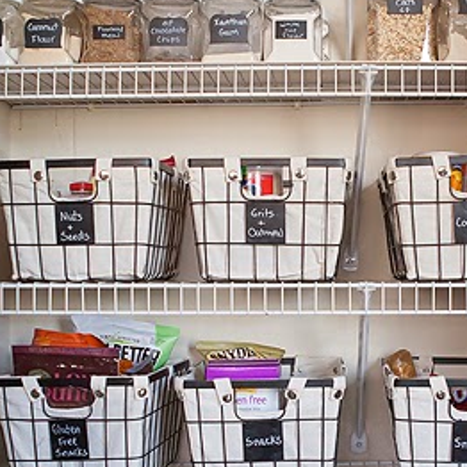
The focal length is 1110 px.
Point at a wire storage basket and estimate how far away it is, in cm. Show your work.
Pixel: (91, 218)
Endpoints: (4, 213), (182, 225)
Size in the image = sqrt((182 - 4)^2 + (225 - 213)^2) = 178 px
Physical size: about 26.8 cm
Depth = focal length * physical size / size in the image = 1110 * 26.8 / 178 = 167.1 cm
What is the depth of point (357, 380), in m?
1.883
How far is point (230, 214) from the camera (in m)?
1.649
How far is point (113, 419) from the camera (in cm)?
164.8
